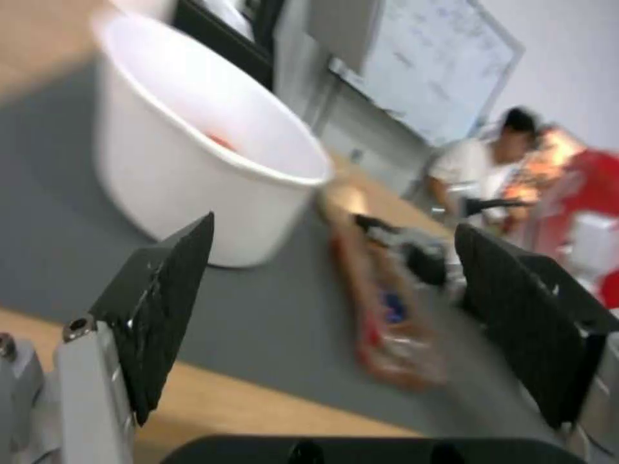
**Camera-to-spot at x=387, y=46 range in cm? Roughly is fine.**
273 centimetres.

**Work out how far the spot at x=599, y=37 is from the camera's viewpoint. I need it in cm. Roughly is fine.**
309 centimetres.

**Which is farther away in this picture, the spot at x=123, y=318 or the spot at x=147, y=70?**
The spot at x=147, y=70.

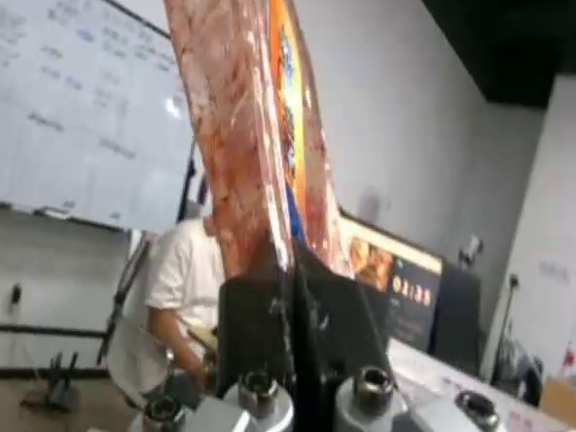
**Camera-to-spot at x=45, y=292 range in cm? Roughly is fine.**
269 centimetres.

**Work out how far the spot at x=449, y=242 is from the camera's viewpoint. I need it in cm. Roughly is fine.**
681 centimetres.

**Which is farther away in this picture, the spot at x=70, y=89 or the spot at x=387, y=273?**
The spot at x=70, y=89.

